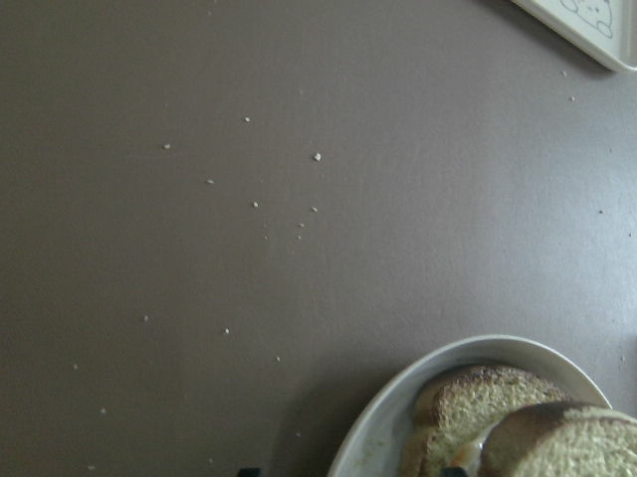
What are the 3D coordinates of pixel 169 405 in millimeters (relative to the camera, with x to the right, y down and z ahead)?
(-61, 67, 188)

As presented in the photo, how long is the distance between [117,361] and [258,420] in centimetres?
6.4

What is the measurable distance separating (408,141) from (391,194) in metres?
0.04

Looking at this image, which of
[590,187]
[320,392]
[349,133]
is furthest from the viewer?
[590,187]

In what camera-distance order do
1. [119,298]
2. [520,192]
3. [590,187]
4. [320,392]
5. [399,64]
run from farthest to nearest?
1. [590,187]
2. [520,192]
3. [399,64]
4. [320,392]
5. [119,298]

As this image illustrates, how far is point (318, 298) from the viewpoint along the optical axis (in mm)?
224

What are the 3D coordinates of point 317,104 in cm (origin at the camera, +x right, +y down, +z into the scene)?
(-0.1, -7.2, 24.4)

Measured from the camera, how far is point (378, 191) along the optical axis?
0.25 metres

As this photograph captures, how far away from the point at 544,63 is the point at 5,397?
36.8 cm

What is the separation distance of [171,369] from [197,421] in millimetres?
24

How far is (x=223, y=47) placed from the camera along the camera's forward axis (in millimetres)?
229

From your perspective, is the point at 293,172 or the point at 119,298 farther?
the point at 293,172

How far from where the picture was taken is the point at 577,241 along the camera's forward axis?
0.31 meters

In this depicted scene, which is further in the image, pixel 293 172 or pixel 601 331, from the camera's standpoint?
pixel 601 331

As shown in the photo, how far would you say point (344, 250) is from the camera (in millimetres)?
234

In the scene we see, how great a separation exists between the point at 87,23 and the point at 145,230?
96 millimetres

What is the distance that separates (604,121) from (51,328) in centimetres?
37.8

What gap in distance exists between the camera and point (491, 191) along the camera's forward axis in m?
0.28

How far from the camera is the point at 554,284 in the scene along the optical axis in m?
0.29

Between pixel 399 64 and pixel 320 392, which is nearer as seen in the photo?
pixel 320 392

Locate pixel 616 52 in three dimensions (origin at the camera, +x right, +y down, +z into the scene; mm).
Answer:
(237, -151, 367)

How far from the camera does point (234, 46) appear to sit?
9.10 inches

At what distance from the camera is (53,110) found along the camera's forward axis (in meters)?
0.19
